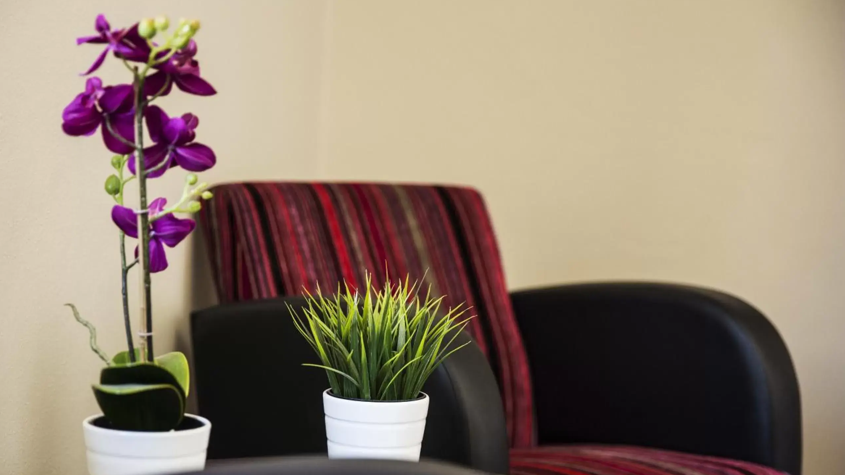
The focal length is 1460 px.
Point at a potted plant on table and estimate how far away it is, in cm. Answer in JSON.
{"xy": [153, 224], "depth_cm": 148.9}
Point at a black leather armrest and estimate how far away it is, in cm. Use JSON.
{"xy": [293, 390], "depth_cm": 195.5}
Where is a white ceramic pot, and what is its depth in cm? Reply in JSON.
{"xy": [143, 452], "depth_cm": 138.0}
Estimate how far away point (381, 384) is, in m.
1.514
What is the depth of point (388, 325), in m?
1.520
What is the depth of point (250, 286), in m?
2.194
